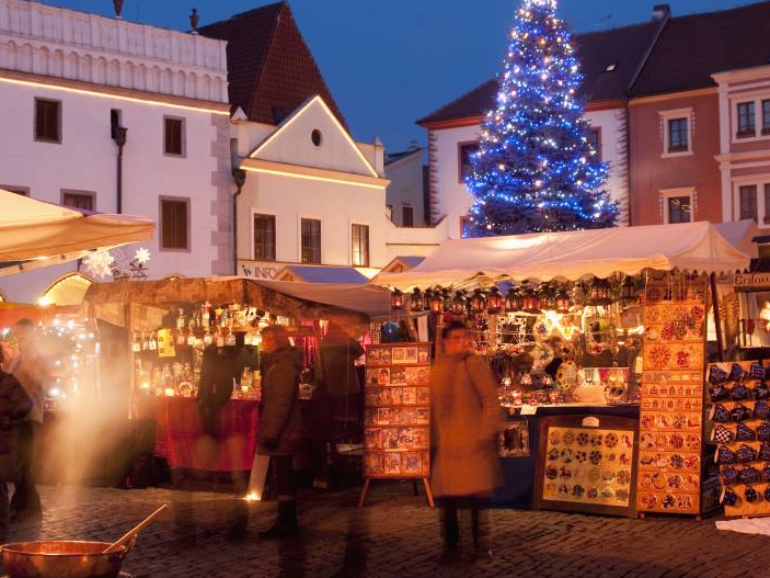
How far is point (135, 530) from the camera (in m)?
5.016
